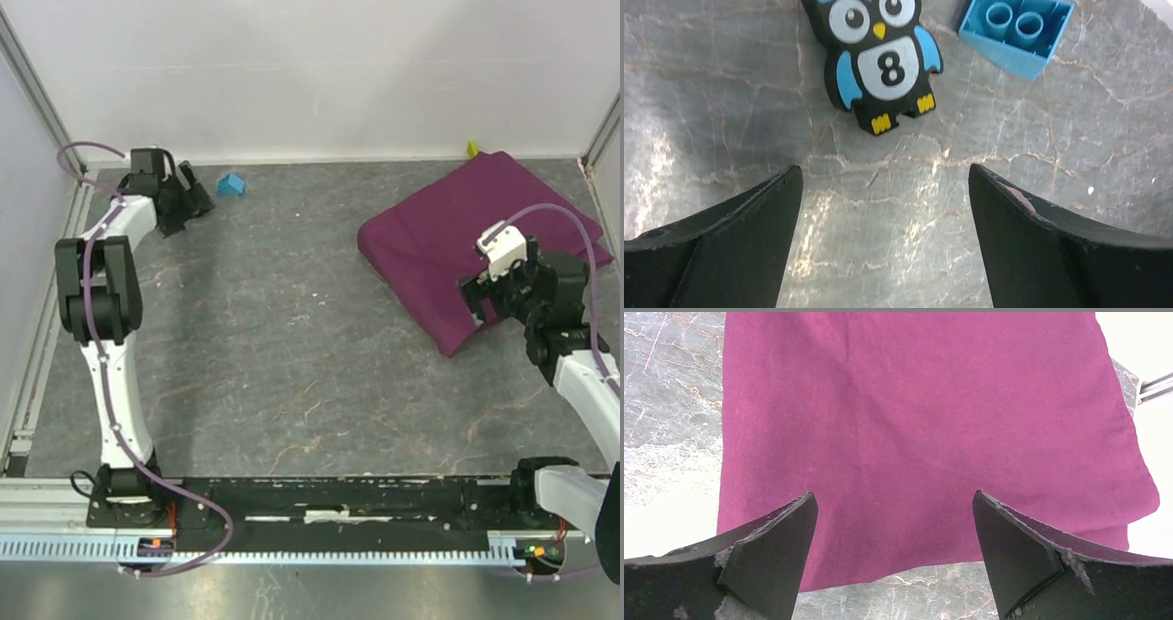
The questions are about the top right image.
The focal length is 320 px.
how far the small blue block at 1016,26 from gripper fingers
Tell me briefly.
About 10.0 cm.
